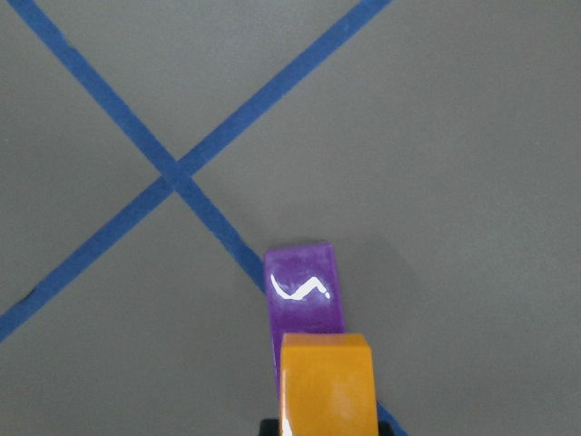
Input: Tell me if the purple brick at x=303, y=289 is nearer to the camera than 8cm.
a) Yes
b) No
Output: b) No
Input: Tell me if the orange trapezoid at x=326, y=381 is nearer to the camera than 6.5cm.
a) Yes
b) No
Output: b) No
Input: Tell me if the point at x=172, y=142 is nearer to the camera than 10cm.
a) Yes
b) No
Output: b) No
Input: Tell me if the point at x=43, y=59 is nearer to the camera than 10cm.
a) Yes
b) No
Output: b) No
Input: Tell me if the point at x=473, y=74 is nearer to the camera than 40cm.
a) No
b) Yes
Output: b) Yes
Input: Tell me if the point at x=255, y=356 is nearer to the camera than 8.7cm.
a) No
b) Yes
Output: a) No
Input: How much is the distance from the purple brick at x=303, y=289 to the point at x=473, y=74?
a) 6.4cm
b) 13.0cm
c) 53.1cm
d) 26.3cm
Output: b) 13.0cm
